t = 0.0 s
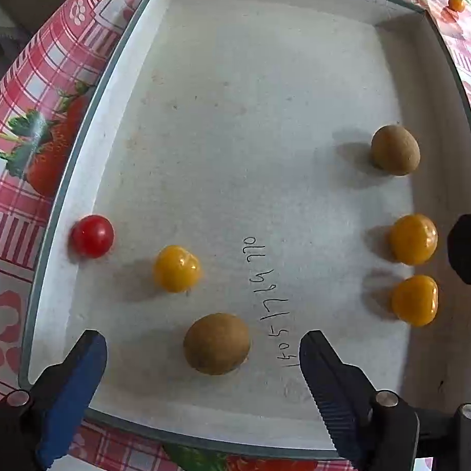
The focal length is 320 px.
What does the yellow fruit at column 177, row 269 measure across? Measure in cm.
2.0
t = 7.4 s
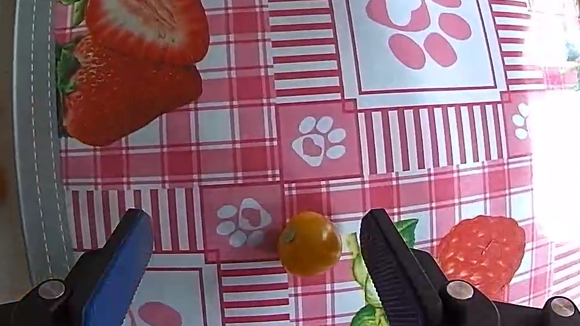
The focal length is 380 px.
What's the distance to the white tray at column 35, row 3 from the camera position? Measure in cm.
12.0
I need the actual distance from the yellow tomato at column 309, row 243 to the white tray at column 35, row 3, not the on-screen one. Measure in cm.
13.0
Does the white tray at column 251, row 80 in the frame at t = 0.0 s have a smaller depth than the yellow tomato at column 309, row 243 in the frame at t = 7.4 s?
no
